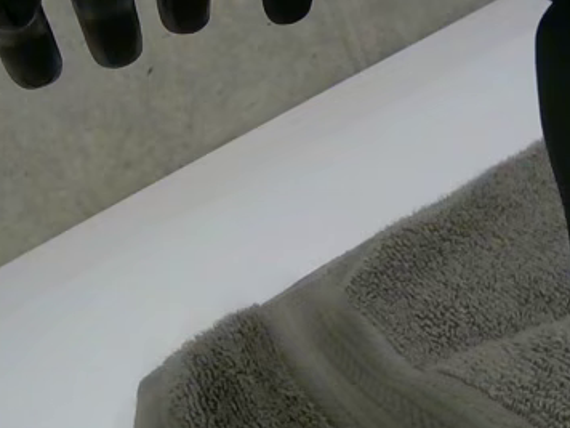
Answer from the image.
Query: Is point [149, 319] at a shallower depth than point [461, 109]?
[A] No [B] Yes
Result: [B] Yes
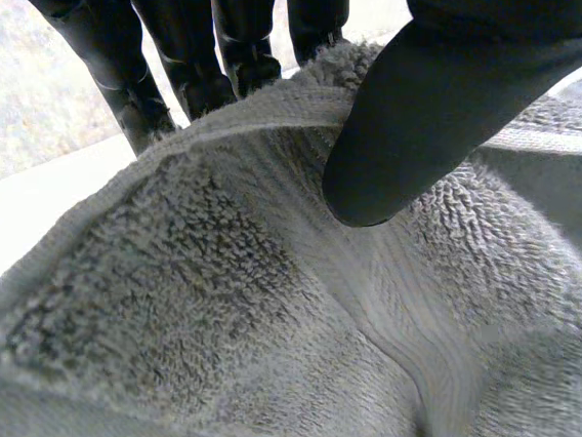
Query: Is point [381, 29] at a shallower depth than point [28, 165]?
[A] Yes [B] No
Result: [B] No
